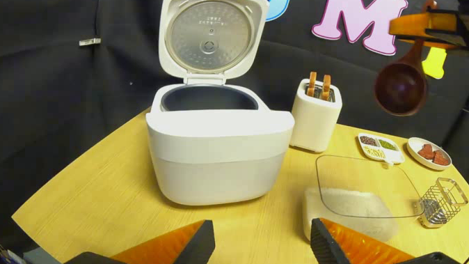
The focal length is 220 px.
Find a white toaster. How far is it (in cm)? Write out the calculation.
Position in the image: (316, 114)
Opposite edges: (292, 106), (337, 118)
Size in pixels = √((337 - 292)² + (118 - 106)²) = 47 px
True size ≈ 11.9 cm
Depth = focal length × true size / size in pixels = 220 × 11.9 / 47 = 55.7 cm
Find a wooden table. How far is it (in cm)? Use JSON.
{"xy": [112, 196], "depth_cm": 32.7}
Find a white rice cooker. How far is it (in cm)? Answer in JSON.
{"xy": [217, 153], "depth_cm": 29.0}
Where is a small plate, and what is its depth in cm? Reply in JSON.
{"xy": [430, 153], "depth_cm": 63.7}
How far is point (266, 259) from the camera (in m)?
0.281
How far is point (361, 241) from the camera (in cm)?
10.7
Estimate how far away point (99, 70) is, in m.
0.731
